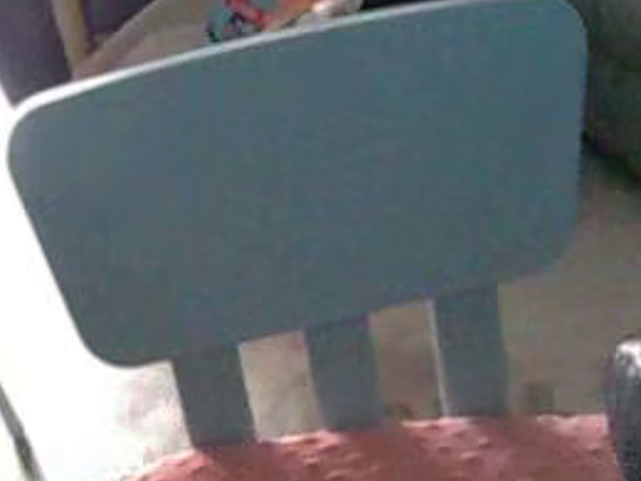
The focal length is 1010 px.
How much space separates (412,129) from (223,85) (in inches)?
4.76

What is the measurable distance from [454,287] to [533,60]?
151mm

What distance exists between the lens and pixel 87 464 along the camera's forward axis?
1.21 metres

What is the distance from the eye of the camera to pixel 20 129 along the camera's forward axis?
58.3 cm

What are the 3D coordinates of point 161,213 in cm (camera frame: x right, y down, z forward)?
(-9.7, -1.6, 61.2)

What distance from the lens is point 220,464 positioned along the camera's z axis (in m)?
0.64

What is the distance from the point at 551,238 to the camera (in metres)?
0.68

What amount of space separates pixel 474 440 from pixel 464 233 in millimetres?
135

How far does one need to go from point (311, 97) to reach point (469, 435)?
0.796 ft

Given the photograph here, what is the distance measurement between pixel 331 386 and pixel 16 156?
254mm

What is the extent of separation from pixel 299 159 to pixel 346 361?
5.63 inches

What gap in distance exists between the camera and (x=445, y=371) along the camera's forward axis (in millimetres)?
693

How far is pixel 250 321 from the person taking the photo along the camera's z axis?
64.8 cm

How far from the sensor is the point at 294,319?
655 mm

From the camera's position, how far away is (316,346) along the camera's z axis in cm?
66.9

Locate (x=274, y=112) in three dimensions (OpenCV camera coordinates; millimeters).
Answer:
(-28, -76, 611)

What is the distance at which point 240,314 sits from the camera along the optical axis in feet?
2.11

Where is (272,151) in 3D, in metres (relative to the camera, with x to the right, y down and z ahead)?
(-0.030, -0.053, 0.617)
